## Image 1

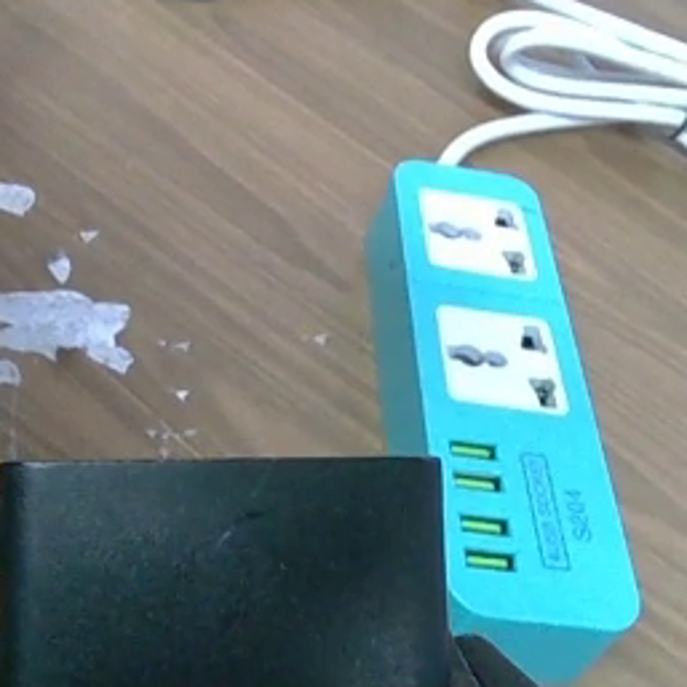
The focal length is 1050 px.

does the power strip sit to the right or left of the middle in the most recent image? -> Right.
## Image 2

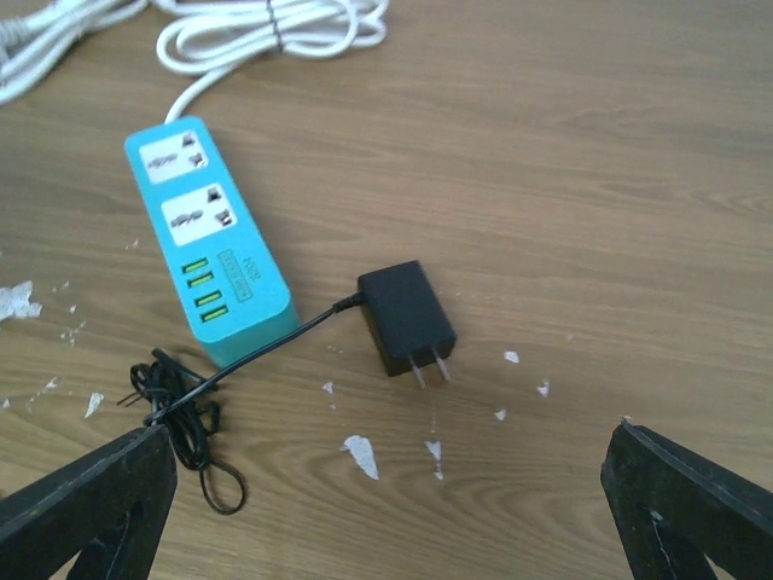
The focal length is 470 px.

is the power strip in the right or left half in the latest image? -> Left.
